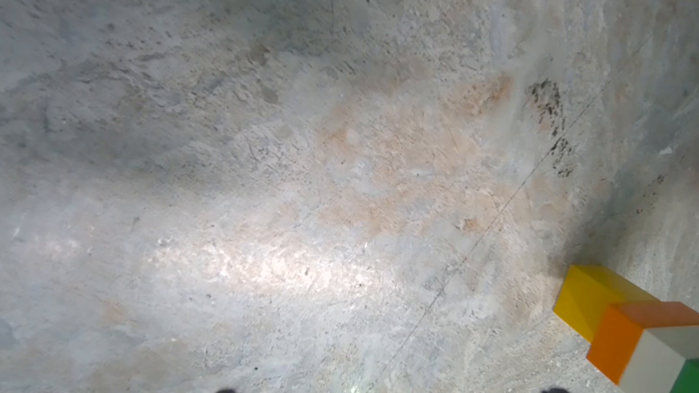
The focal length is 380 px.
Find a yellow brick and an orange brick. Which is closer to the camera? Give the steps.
Yellow brick: at (592, 289), depth ~ 22.0 cm
Orange brick: at (626, 317), depth ~ 18.8 cm
Comparison: 18.8 < 22.0
Closer: orange brick
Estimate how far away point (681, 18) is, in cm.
20.4
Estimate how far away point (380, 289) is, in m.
0.184
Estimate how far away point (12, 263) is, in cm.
12.4
